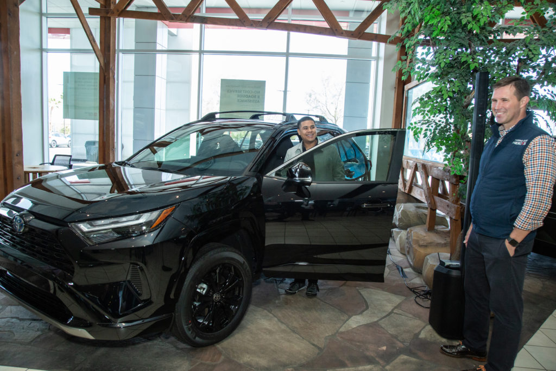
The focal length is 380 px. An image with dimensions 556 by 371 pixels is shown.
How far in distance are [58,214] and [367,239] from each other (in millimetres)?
2146

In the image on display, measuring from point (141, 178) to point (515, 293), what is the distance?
245 centimetres

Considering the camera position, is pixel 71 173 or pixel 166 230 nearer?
pixel 166 230

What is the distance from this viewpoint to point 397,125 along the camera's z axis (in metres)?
7.36

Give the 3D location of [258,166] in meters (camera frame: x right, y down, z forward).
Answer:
(-0.15, -0.15, 2.97)

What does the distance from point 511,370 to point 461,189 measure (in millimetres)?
2111

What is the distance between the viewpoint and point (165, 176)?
2.77m

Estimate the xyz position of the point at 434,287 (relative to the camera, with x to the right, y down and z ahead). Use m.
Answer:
(1.18, 0.76, 2.89)

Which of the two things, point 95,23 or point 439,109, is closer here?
point 439,109

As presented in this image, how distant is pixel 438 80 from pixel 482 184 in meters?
1.67

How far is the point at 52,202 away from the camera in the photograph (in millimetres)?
2287

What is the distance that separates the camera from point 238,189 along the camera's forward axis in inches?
106

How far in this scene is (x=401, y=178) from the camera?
23.0ft

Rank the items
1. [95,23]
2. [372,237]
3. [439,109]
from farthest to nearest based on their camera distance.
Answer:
[95,23], [439,109], [372,237]

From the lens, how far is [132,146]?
9.94 meters

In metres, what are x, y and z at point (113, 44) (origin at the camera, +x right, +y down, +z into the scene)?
(-3.11, -2.67, 7.26)

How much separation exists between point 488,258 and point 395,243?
3271 millimetres

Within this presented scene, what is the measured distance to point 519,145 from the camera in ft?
6.91

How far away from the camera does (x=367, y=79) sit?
9188 millimetres

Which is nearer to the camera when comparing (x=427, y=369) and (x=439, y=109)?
(x=427, y=369)

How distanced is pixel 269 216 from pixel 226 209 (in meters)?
0.44

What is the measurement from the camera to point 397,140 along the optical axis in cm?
307

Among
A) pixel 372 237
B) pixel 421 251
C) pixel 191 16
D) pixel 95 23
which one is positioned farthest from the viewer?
pixel 95 23
